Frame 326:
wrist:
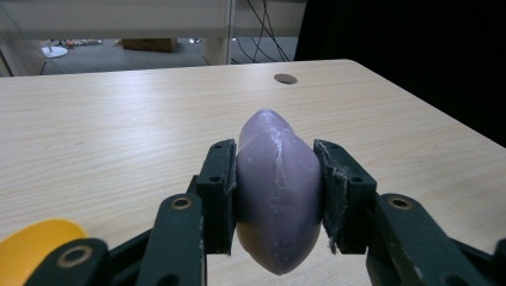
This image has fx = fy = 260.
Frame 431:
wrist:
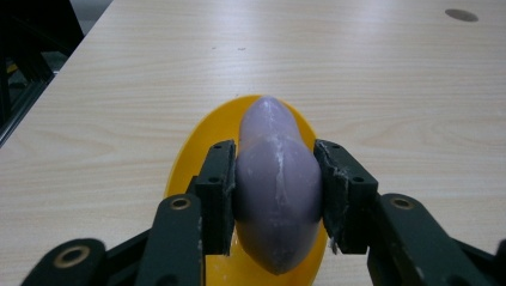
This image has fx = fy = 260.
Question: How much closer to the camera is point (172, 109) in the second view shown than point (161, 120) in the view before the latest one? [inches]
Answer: 5.5 inches.

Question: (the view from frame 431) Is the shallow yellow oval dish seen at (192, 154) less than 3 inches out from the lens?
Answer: No.

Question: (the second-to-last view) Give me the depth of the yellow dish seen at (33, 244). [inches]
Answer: 6.8 inches.

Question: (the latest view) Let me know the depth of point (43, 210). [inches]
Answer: 6.6 inches.

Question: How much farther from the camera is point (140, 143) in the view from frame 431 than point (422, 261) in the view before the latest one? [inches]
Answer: 6.3 inches.

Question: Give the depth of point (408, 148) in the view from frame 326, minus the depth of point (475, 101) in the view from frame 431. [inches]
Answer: 4.9 inches.

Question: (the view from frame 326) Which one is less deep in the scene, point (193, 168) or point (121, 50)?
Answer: Point (193, 168).

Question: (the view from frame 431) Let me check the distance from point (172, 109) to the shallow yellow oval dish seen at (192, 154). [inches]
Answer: 4.3 inches.

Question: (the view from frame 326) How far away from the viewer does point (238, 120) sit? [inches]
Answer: 15.8 inches.

